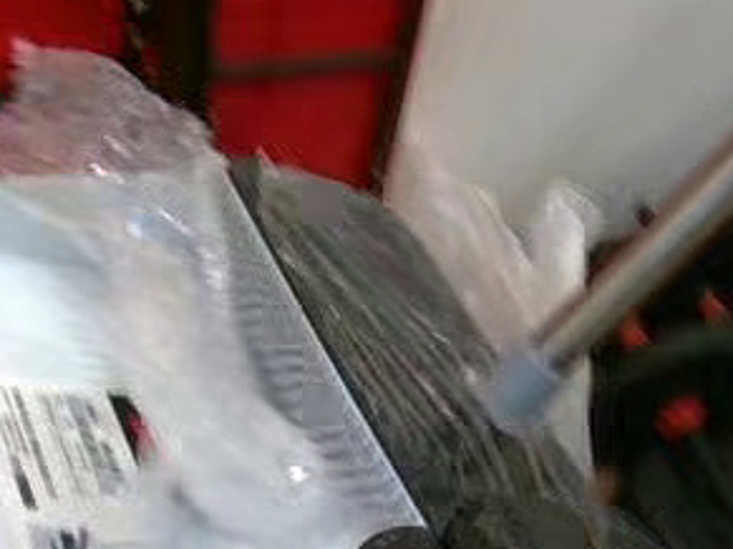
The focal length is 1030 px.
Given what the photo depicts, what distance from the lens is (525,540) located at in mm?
80

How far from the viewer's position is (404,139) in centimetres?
110.2

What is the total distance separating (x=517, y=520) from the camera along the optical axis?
8.3 centimetres

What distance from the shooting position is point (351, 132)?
0.98m

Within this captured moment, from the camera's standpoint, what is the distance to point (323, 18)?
890 mm

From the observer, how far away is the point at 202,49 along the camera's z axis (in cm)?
78.6

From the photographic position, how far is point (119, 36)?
0.81 m

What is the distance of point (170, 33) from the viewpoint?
782mm

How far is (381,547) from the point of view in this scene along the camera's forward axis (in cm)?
8.7
